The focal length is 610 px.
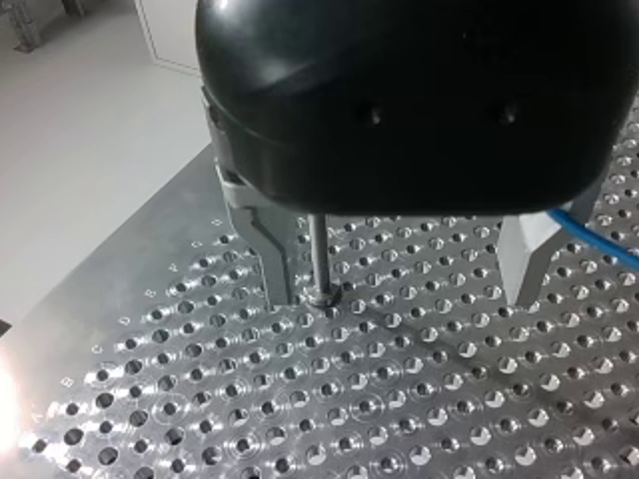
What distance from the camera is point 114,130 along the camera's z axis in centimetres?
161.0

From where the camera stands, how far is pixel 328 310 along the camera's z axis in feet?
1.038

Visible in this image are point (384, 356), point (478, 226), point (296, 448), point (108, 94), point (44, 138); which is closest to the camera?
point (296, 448)

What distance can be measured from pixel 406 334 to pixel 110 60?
5.801ft

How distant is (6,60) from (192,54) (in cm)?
60.6

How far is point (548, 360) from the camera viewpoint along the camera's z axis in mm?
287

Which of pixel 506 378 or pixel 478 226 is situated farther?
pixel 478 226

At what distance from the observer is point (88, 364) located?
0.302 m

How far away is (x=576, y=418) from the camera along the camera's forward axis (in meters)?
0.265

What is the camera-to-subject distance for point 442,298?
12.46 inches

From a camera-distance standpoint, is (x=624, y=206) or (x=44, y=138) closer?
(x=624, y=206)

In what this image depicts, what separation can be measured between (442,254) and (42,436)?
0.217 meters

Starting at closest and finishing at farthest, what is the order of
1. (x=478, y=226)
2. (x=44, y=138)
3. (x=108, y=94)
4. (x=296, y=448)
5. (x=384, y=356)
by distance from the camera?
(x=296, y=448) < (x=384, y=356) < (x=478, y=226) < (x=44, y=138) < (x=108, y=94)

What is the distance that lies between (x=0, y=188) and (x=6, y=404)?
135.1cm

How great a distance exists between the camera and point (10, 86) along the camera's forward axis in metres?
1.780

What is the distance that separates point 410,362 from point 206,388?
0.321ft

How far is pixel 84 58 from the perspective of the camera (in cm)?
185.8

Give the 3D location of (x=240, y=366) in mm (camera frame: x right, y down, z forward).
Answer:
(-38, 62, 295)

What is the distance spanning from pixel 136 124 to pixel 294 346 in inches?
56.73

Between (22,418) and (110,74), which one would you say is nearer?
(22,418)

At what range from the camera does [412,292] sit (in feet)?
1.058

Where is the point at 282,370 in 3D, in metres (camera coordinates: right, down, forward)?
(-0.018, 0.063, 0.292)

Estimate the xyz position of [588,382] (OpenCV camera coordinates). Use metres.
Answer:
(0.126, 0.067, 0.277)
